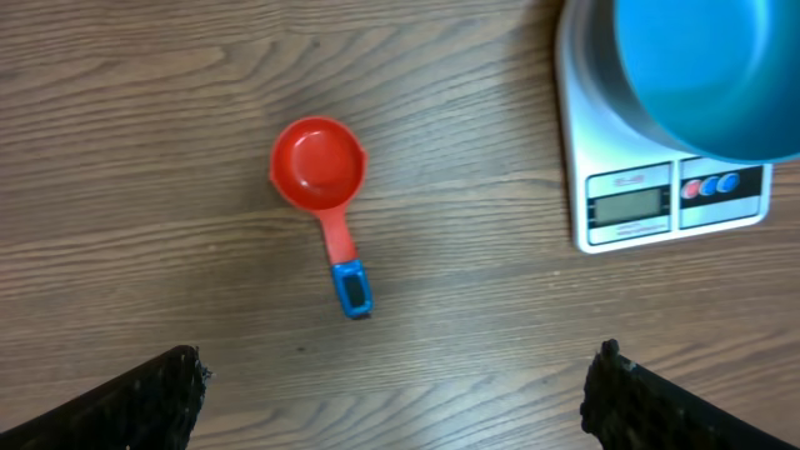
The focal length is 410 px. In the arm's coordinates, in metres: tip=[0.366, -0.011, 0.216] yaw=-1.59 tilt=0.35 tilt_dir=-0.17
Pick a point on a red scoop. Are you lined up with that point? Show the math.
Red scoop: pixel (328, 199)
Going straight down, the gripper lands at: (383, 238)
Gap right in the image ≈ -0.041 m
Gap up in the image ≈ 0.031 m
Image right, in the arm's axes = (cos(yaw), sin(yaw)) = (cos(-1.59), sin(-1.59)) = (-0.019, -1.000)
Image up, in the arm's axes = (-sin(yaw), cos(yaw)) = (1.000, -0.019)
Move = gap right × image right + gap up × image up = -0.041 × (-0.019, -1.000) + 0.031 × (1.000, -0.019) = (0.032, 0.040) m
New position = tip + move = (0.366, -0.011) + (0.032, 0.040) = (0.398, 0.029) m
Length of the move = √(0.032² + 0.040²) = 0.051 m
Lined up (within 0.02 m)? 0.051 ≥ 0.02, so no
